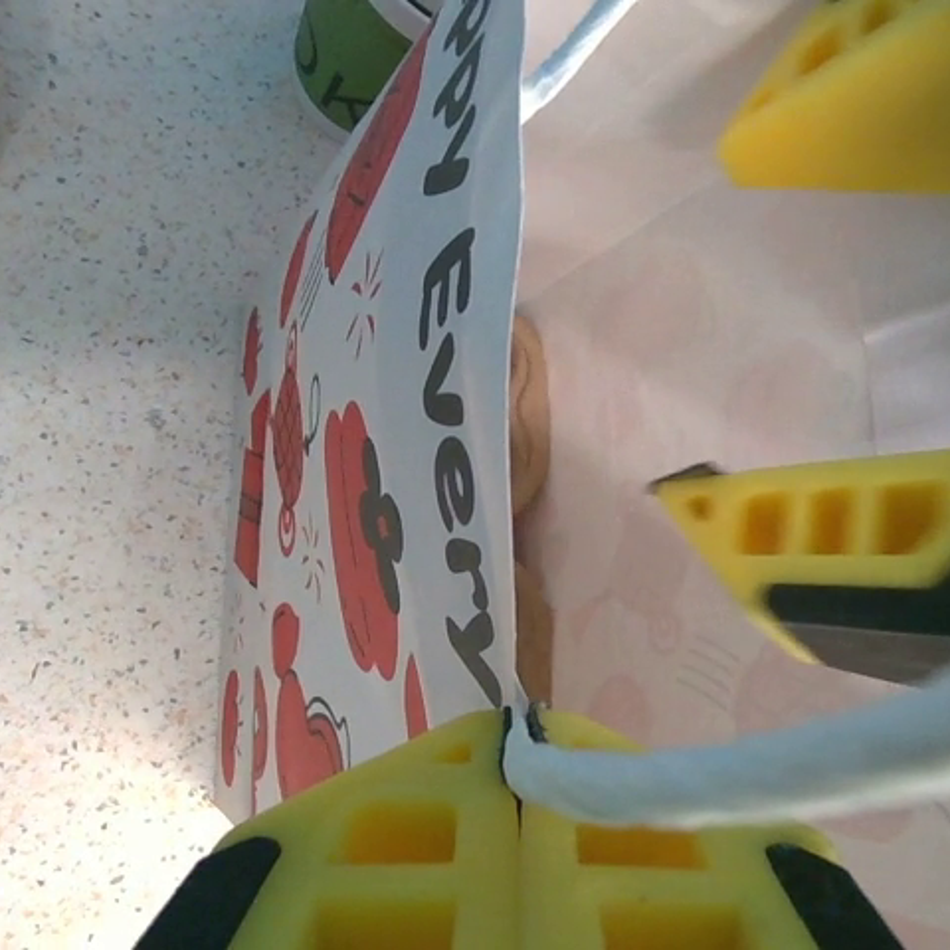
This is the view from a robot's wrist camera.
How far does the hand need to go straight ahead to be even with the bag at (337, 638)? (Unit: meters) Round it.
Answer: 0.06
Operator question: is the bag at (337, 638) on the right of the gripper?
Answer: Nope
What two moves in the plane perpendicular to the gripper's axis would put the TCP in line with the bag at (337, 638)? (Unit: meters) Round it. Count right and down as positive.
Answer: [-0.04, 0.04]
